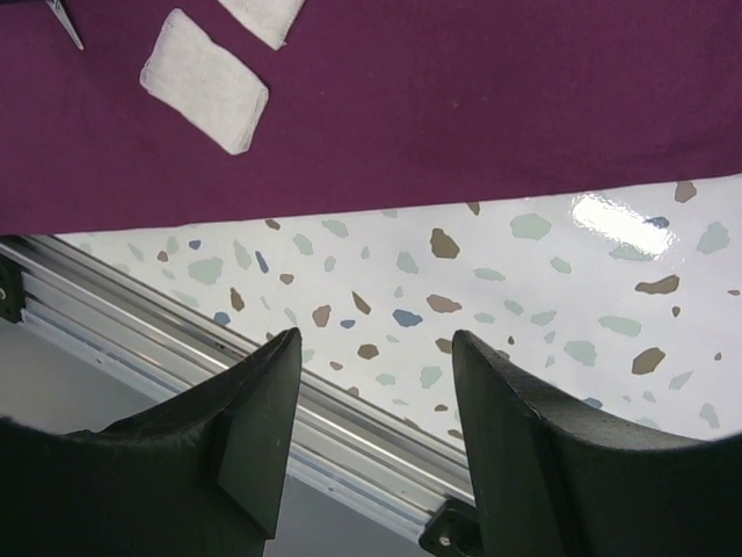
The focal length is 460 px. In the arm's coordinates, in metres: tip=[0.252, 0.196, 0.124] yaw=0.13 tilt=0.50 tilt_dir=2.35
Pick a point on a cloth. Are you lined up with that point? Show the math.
Cloth: at (408, 101)
Going straight down, the gripper lands at: (446, 223)
Offset right in the image: about -0.021 m
Offset up in the image: about 0.062 m
Image right, in the arm's axes = (cos(yaw), sin(yaw)) = (cos(0.13), sin(0.13)) = (0.992, 0.130)
Image up, in the arm's axes = (-sin(yaw), cos(yaw)) = (-0.130, 0.992)
Move = offset right * image right + offset up * image up = -0.021 * (0.992, 0.130) + 0.062 * (-0.130, 0.992) = (-0.029, 0.059) m
Target = tip + move = (0.252, 0.196) + (-0.029, 0.059) = (0.223, 0.255) m
Distance to move = sqrt((-0.029)^2 + 0.059^2) = 0.066 m
Lined up (within 0.02 m)? 0.066 >= 0.02, so no
